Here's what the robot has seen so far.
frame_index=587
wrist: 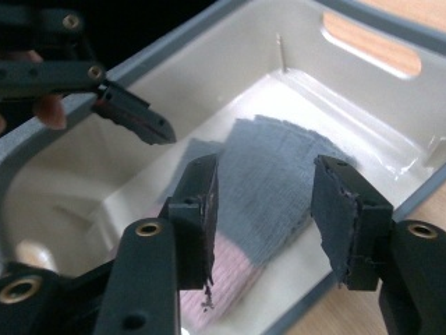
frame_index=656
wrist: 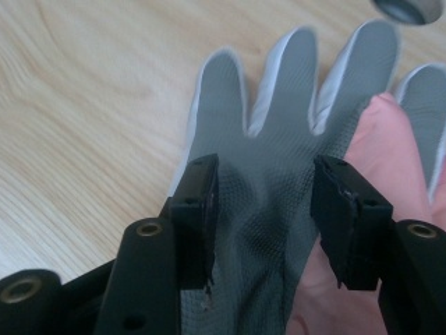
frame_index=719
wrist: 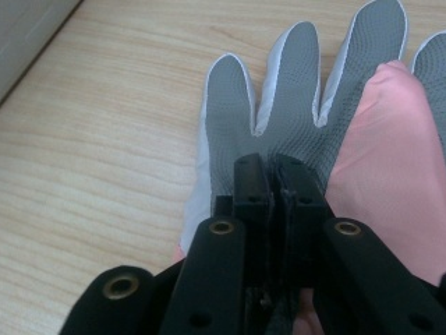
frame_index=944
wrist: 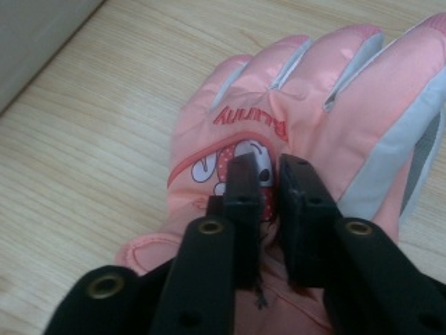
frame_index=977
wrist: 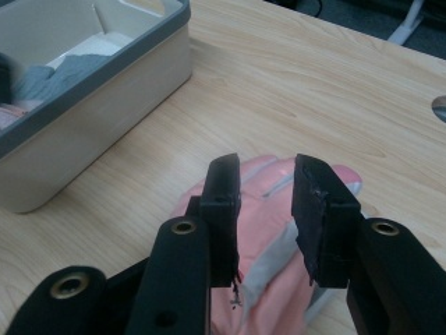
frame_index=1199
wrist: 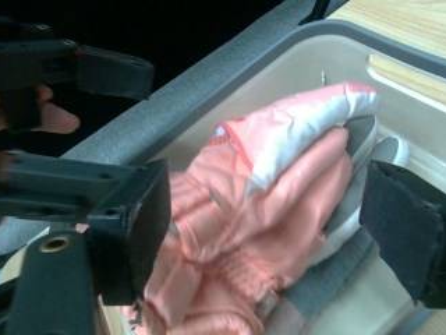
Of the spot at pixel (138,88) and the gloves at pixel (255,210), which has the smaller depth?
The gloves at pixel (255,210).

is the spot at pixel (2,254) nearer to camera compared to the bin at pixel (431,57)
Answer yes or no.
No.

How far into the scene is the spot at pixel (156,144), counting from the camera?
236 mm.

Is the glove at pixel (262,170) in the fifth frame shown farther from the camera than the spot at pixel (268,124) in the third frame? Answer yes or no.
Yes.

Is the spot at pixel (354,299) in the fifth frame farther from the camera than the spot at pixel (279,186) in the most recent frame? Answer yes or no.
No.

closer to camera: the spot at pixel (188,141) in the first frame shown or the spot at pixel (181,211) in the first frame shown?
The spot at pixel (181,211) in the first frame shown.

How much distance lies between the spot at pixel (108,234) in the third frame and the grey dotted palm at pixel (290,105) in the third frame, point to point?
100 mm.

